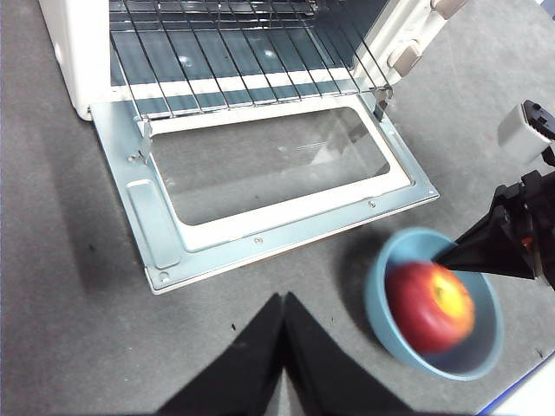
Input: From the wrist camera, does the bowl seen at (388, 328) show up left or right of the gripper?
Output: Right, that's it.
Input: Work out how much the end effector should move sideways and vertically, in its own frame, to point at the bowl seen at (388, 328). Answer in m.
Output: You'd move 0.079 m right and 0.120 m down.
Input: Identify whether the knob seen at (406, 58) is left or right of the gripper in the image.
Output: Pretty sure it's right.
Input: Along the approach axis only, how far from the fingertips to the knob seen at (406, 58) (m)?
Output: About 0.357 m.
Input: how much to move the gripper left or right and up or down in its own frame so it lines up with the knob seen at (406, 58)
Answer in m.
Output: The gripper should go 0.132 m right and 0.073 m up.
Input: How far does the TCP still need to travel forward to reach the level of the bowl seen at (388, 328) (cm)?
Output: 14.5 cm from the fingertips.
